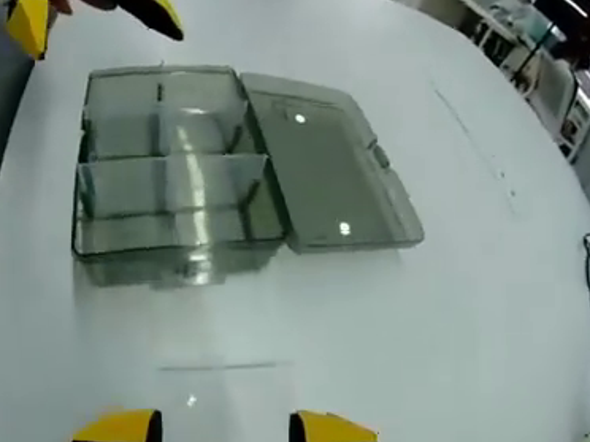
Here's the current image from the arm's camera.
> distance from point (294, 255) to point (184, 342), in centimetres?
9.5cm
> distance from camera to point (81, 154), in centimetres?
17.1cm
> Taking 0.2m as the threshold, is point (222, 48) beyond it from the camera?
Yes
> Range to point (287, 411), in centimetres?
17.4cm
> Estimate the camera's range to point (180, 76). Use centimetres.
23.7cm
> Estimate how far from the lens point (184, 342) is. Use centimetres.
17.5cm
